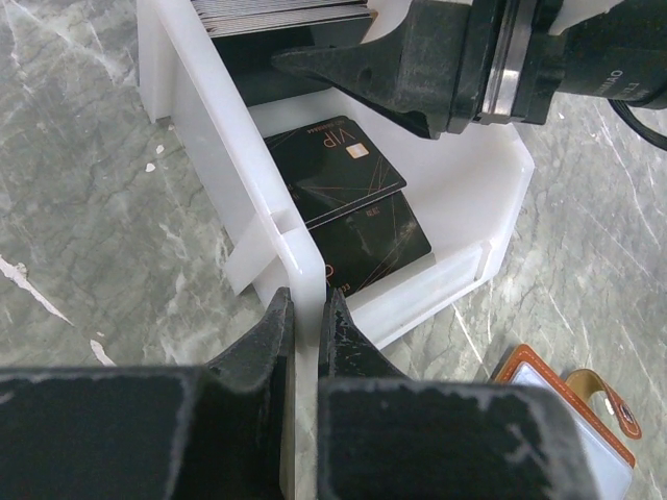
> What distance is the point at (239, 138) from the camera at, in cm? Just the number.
12.4
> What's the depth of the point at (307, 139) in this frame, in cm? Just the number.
21.3
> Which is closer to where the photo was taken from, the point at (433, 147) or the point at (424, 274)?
point at (424, 274)
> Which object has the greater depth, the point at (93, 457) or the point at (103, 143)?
point at (103, 143)
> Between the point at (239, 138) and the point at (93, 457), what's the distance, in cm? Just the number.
10.7
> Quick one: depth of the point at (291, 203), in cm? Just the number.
12.5
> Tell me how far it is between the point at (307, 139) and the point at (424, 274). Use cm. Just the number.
9.3
